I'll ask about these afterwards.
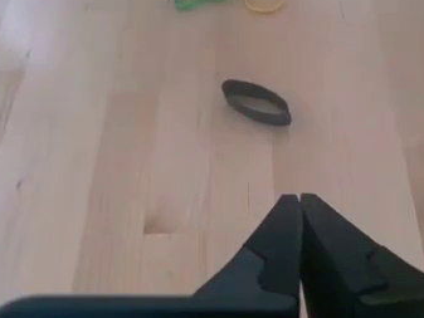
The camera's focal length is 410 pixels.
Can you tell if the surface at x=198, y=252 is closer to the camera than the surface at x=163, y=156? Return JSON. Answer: {"answer": true}
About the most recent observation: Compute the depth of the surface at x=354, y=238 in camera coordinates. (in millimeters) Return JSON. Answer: {"answer_mm": 79}
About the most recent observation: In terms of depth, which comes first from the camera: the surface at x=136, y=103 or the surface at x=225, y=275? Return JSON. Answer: {"answer": "surface at x=225, y=275"}
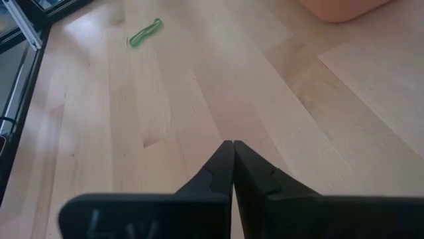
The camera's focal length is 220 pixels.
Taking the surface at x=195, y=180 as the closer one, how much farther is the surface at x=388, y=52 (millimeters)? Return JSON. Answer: {"answer_mm": 156}
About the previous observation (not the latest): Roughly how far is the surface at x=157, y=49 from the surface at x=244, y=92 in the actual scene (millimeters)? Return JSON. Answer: {"answer_mm": 111}
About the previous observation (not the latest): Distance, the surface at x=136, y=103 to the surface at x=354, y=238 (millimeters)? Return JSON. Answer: {"answer_mm": 298}
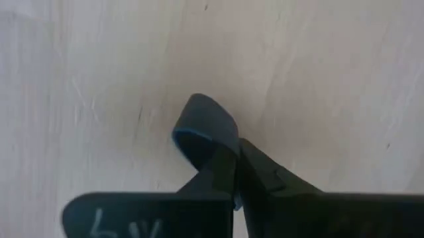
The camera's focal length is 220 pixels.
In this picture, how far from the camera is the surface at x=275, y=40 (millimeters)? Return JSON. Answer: {"answer_mm": 94}
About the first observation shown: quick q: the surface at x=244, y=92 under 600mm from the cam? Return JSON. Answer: {"answer": true}
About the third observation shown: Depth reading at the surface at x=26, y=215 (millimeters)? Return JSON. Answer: {"answer_mm": 108}
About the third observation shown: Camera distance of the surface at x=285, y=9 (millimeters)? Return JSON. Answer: {"answer_mm": 92}
